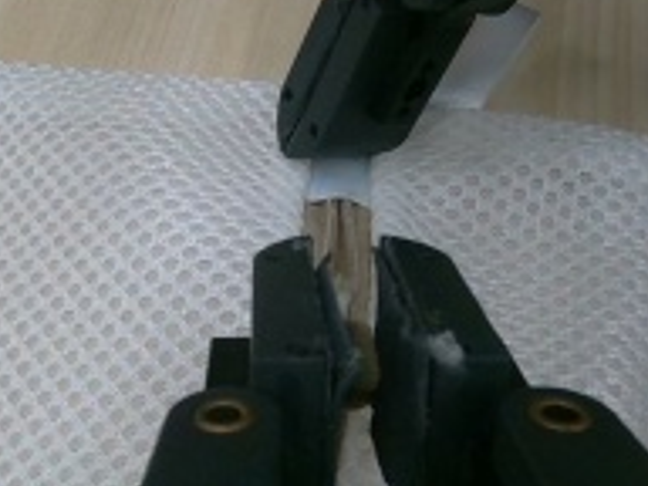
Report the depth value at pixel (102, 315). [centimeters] 14.2
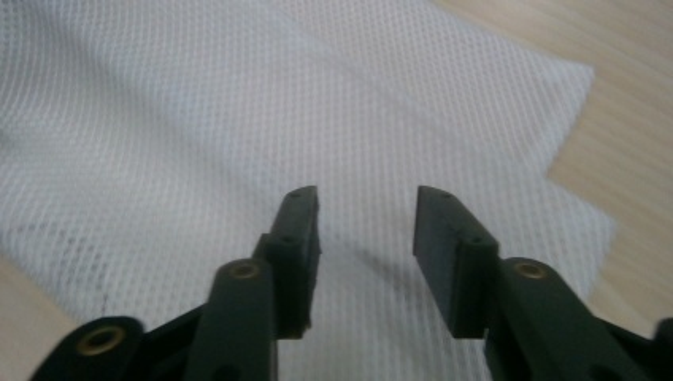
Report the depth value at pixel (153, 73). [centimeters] 17.4
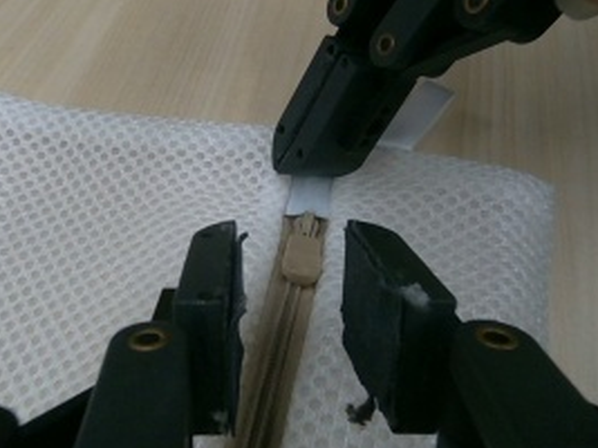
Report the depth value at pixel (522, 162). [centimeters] 16.7
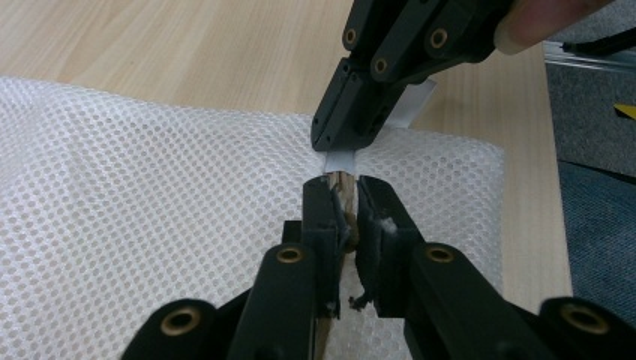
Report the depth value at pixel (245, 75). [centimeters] 17.9
